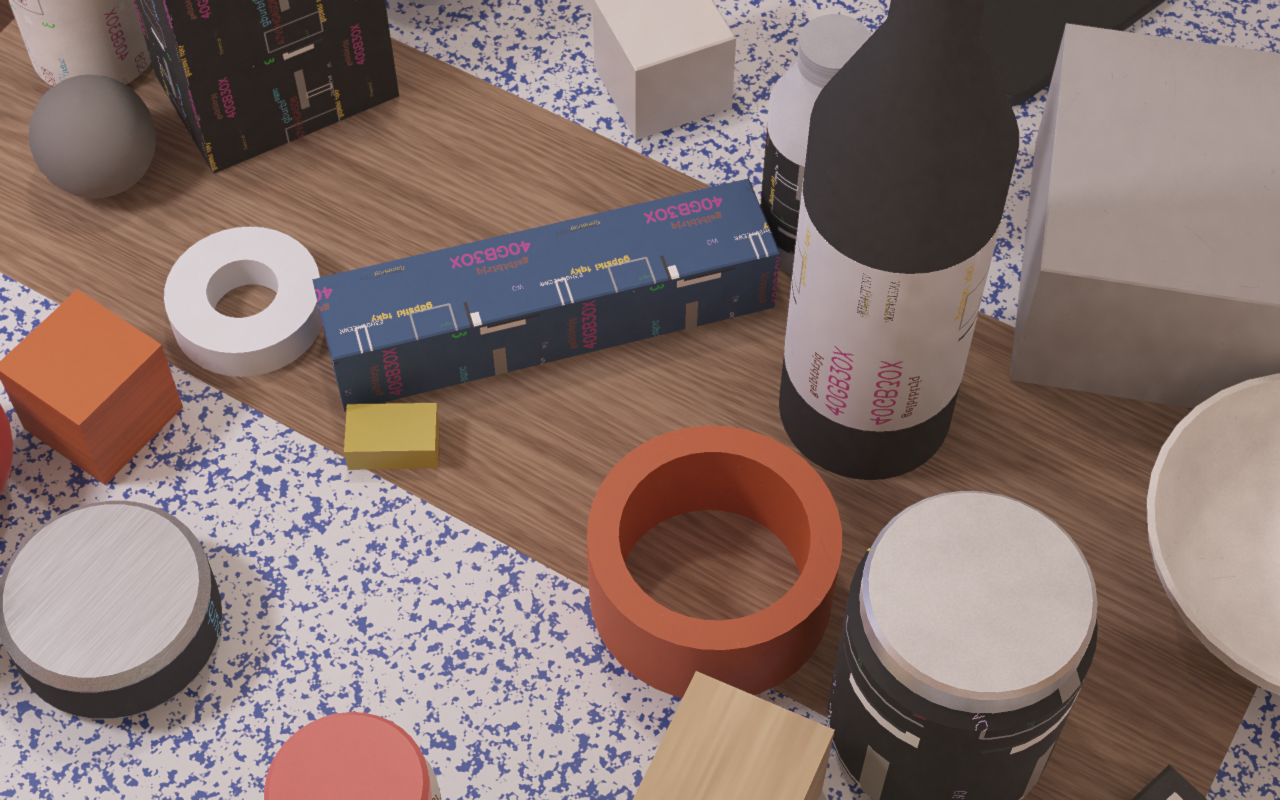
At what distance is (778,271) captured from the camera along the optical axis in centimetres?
93.0

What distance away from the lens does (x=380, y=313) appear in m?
0.865

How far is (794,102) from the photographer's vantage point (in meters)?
0.848

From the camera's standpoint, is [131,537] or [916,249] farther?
[131,537]

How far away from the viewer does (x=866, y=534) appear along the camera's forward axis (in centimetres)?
85.6

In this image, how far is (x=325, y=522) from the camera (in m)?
0.859

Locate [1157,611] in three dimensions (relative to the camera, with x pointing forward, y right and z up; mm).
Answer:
(837, 214, -87)

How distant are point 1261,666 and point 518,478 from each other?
31.5 centimetres

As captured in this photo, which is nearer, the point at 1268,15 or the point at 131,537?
the point at 131,537

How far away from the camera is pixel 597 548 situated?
2.618 feet

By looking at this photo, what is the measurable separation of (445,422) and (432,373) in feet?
0.073

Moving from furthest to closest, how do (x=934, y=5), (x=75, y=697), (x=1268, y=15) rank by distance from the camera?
(x=1268, y=15), (x=75, y=697), (x=934, y=5)

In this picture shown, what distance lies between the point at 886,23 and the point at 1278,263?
0.238 metres

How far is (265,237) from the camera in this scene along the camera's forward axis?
3.005ft

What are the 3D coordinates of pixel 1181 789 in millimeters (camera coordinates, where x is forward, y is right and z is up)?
(780, 209, -150)

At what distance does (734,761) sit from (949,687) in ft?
0.300

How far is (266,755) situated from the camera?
80.2cm
